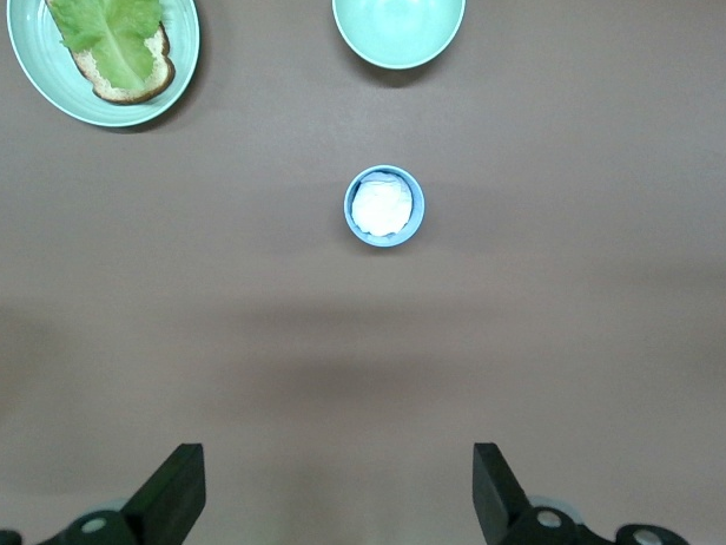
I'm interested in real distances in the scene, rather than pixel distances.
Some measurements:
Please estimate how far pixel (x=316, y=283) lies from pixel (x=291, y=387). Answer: 5.5 inches
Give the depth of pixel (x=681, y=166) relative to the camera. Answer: 21.5 inches
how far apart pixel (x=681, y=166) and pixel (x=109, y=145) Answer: 26.8 inches
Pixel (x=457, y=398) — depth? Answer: 23.2 inches
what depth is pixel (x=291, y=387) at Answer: 23.1 inches
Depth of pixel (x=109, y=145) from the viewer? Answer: 21.0 inches
